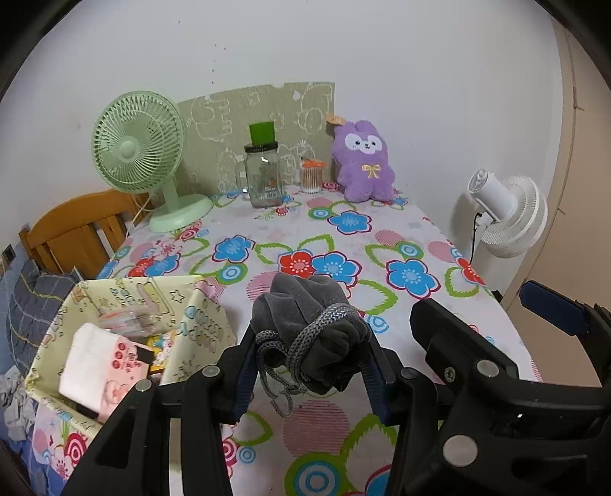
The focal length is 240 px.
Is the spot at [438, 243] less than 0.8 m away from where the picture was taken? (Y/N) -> Y
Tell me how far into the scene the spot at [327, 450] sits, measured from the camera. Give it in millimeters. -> The distance between the lens and the spot at [327, 450] is 153 mm.
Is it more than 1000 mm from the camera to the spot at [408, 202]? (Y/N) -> N
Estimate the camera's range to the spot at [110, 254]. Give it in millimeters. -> The spot at [110, 254] is at a depth of 658 mm.
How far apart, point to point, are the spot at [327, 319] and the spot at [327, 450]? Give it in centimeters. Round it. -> The actual distance between the spot at [327, 319] and the spot at [327, 450] is close to 15 cm.
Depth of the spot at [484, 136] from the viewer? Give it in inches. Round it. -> From the viewpoint of this photo, the spot at [484, 136] is 21 in away.
